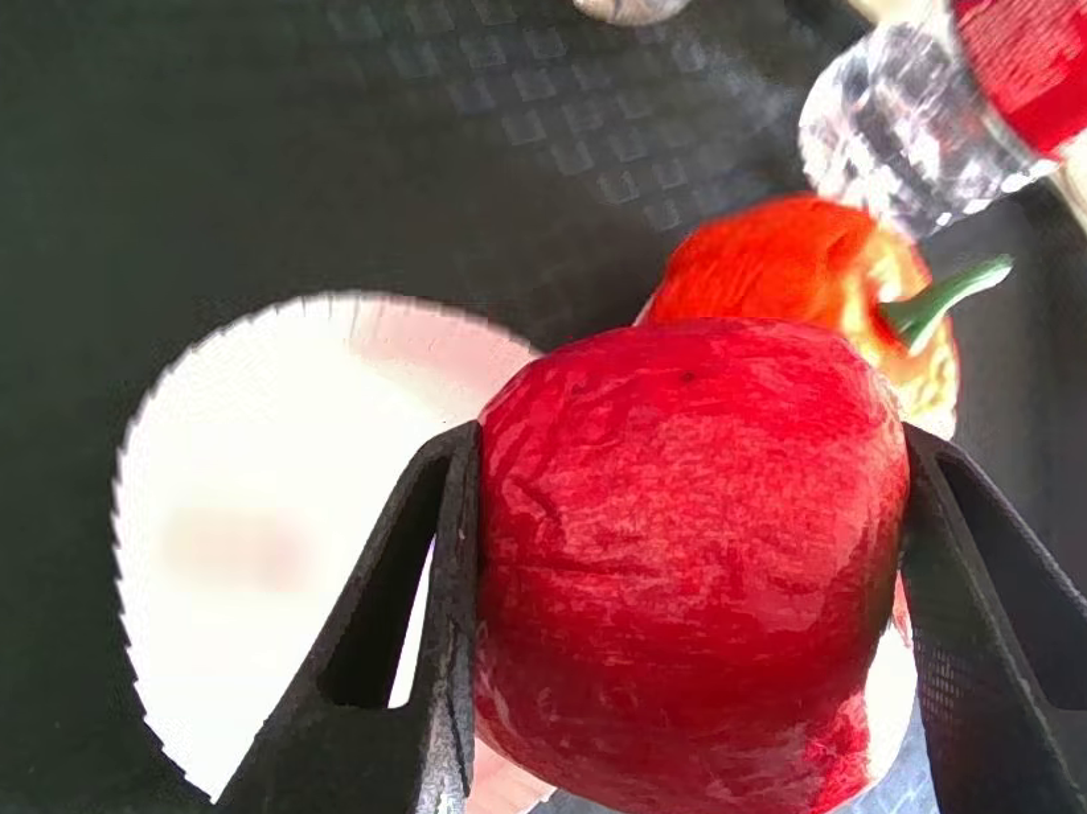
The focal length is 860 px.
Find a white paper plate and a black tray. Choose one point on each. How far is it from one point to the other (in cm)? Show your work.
White paper plate: pixel (258, 529), depth ≈ 15.9 cm
Black tray: pixel (33, 198), depth ≈ 15.7 cm
Gap across the image ≈ 7.4 cm
Depth gap = 15.9 - 15.7 = 0.2 cm
Total distance = sqrt(gap across the image^2 + depth gap^2) = sqrt(7.4^2 + 0.2^2) = 7.4 cm
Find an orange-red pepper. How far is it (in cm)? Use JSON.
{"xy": [787, 264], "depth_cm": 18.7}
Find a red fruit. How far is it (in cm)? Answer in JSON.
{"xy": [681, 568], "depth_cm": 9.2}
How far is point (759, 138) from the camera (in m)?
0.282
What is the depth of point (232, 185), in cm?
17.9
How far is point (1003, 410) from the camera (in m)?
0.333
